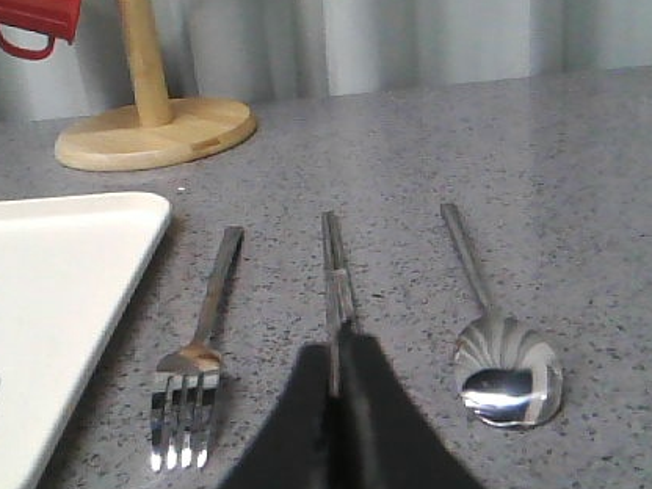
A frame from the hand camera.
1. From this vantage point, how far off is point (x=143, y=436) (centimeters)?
27.4cm
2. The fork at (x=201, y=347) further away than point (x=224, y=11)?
Nope
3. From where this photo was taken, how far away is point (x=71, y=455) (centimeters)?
26.9cm
